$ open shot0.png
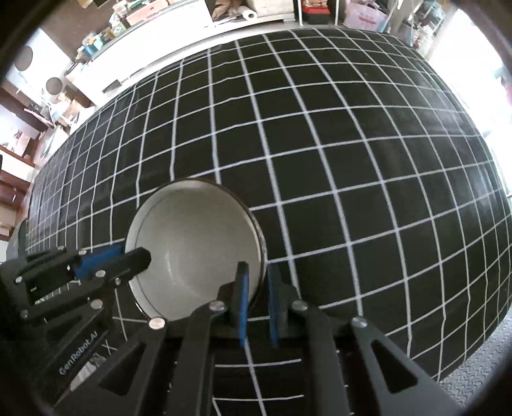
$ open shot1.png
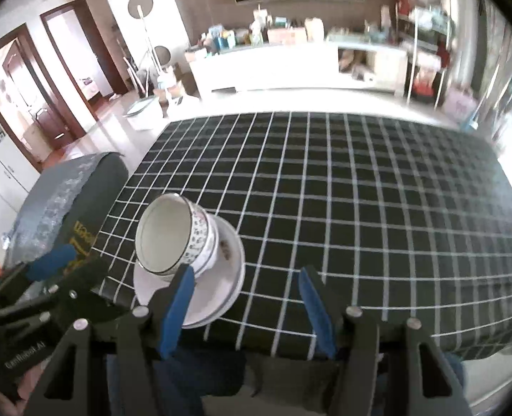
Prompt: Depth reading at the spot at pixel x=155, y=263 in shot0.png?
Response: roughly 146 mm

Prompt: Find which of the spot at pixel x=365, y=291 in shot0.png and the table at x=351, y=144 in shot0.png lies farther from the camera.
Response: the table at x=351, y=144 in shot0.png

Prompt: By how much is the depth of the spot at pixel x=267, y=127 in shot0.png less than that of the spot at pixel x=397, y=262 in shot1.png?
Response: 92 mm

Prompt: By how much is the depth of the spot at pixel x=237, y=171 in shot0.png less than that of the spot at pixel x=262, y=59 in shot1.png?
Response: 1189 mm

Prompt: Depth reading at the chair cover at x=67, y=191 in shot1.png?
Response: roughly 615 mm

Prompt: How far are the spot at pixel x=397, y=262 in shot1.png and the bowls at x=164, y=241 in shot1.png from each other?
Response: roughly 364 mm

